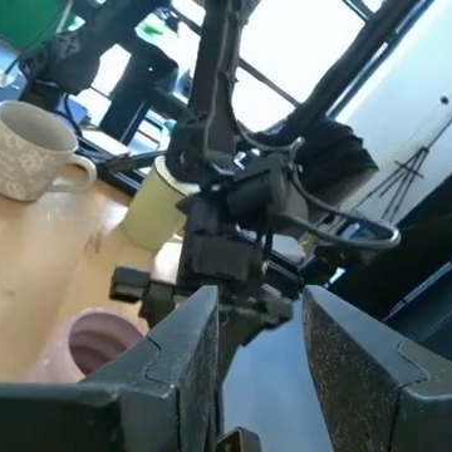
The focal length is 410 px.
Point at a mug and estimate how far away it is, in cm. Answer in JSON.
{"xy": [37, 156], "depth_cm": 49.4}
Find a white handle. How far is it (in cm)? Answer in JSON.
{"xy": [82, 162], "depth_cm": 54.7}
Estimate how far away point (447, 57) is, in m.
3.160
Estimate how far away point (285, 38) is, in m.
3.439
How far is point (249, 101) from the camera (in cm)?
370.0
